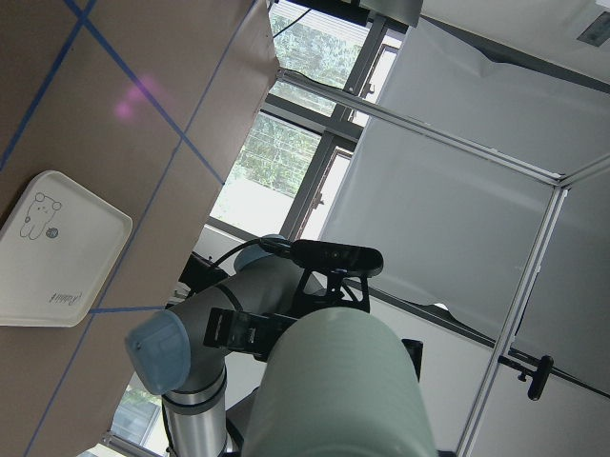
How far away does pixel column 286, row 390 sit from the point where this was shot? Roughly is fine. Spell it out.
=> thirteen centimetres
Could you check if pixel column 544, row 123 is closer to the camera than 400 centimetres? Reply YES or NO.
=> YES
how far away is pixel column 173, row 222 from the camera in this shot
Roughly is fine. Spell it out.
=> one hundred seven centimetres
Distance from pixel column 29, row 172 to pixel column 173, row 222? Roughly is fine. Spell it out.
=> fifty-two centimetres
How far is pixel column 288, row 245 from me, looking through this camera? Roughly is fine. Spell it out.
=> forty-six centimetres
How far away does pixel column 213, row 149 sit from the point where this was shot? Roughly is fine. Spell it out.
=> one hundred twelve centimetres
